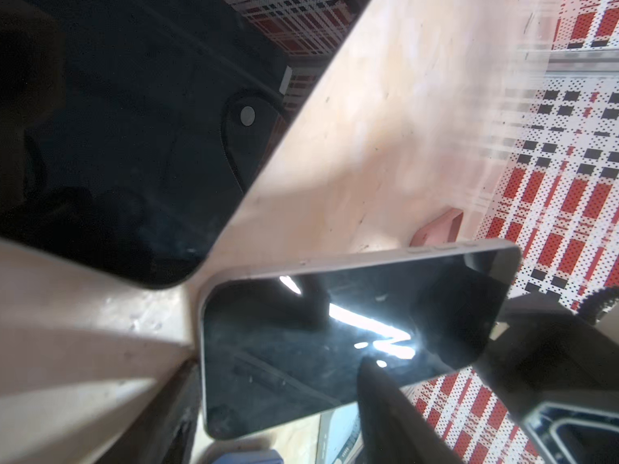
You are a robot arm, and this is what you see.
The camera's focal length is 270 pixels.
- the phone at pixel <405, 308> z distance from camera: 0.11 metres
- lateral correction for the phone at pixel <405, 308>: right
